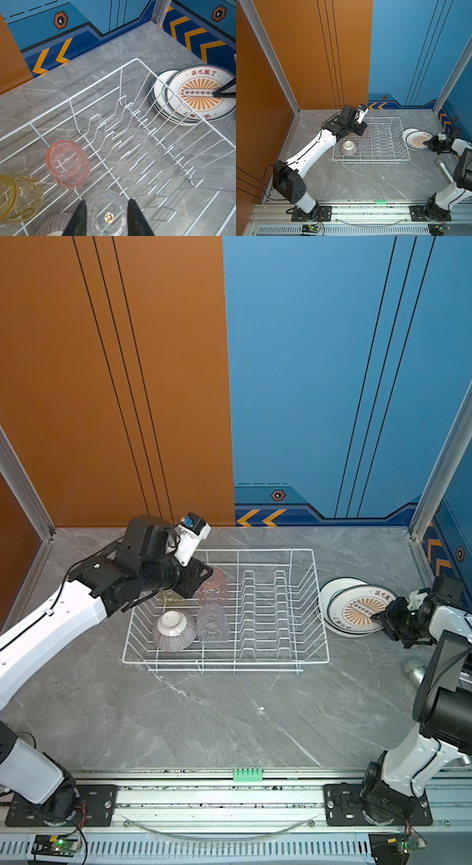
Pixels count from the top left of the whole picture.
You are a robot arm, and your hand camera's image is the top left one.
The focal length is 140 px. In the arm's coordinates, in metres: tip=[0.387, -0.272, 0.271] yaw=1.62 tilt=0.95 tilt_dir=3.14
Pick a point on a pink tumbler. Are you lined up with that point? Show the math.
Pink tumbler: pixel (67, 164)
Spot straight below the gripper: (99, 208)
Error right in the image ≈ -0.055 m
Error up in the image ≈ 0.062 m
Image right, in the arm's axes = (cos(yaw), sin(yaw)) = (cos(1.62), sin(1.62)) = (-0.049, 0.999)
Image up, in the arm's axes = (-sin(yaw), cos(yaw)) = (-0.999, -0.049)
Move = error right × image right + error up × image up = -0.055 × (-0.049, 0.999) + 0.062 × (-0.999, -0.049) = (-0.059, -0.058) m
Target = tip + move = (0.387, -0.272) + (-0.059, -0.058) = (0.328, -0.330) m
Distance to move = √((-0.059)² + (-0.058)²) = 0.083 m
Lined up (within 0.02 m)? 0.083 ≥ 0.02, so no
